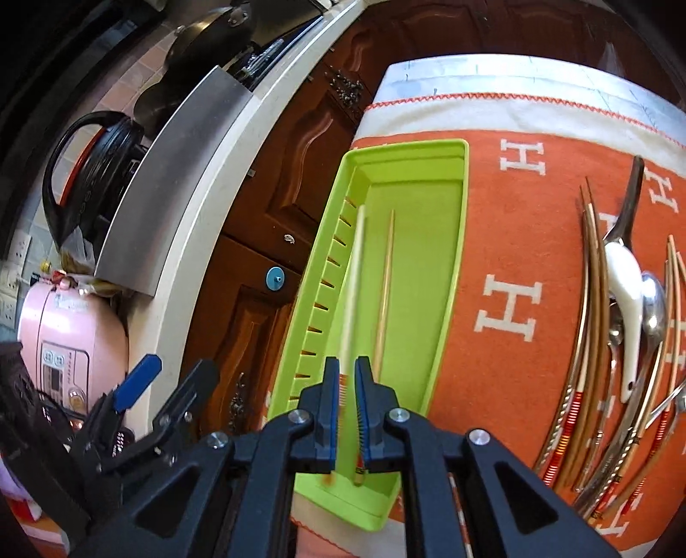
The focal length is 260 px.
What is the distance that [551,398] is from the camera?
0.425 feet

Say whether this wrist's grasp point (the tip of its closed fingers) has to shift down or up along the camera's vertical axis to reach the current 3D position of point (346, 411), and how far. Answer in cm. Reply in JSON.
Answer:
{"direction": "down", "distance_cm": 6.0}

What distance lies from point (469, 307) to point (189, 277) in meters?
0.280

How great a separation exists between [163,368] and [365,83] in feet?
2.271

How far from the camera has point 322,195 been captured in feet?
1.490

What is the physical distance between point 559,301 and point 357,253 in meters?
0.178

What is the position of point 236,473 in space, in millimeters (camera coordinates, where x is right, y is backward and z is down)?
(-32, -61, 53)

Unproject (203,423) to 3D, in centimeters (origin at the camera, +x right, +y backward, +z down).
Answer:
(-20.7, -31.4, 18.9)

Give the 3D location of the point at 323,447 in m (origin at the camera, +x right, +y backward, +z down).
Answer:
(-0.006, -0.072, 0.047)

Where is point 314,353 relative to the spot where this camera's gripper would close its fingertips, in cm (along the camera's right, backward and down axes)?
(-2.6, -9.2, 1.3)

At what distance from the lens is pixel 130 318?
323mm

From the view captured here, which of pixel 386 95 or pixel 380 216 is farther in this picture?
pixel 386 95

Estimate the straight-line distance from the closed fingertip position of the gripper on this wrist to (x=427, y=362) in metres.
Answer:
0.084

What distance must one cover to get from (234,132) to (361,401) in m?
0.365

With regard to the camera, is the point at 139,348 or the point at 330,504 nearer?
the point at 330,504

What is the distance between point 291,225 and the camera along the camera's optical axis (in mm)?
408

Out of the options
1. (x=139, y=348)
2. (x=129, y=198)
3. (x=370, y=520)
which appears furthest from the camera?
(x=139, y=348)

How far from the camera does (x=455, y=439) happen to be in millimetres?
69

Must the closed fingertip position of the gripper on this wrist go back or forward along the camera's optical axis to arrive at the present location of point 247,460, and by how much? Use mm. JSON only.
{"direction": "back", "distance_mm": 66}

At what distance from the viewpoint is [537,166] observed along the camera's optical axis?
16.9 cm

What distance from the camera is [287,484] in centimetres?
6.0

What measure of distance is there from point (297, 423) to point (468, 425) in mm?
142

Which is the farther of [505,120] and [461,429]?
[505,120]

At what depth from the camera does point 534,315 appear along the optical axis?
0.499ft

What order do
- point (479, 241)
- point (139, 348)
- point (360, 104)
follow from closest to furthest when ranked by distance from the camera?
point (479, 241) → point (139, 348) → point (360, 104)

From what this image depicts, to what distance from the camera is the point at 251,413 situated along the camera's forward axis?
1.264 ft

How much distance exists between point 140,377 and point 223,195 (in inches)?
8.68
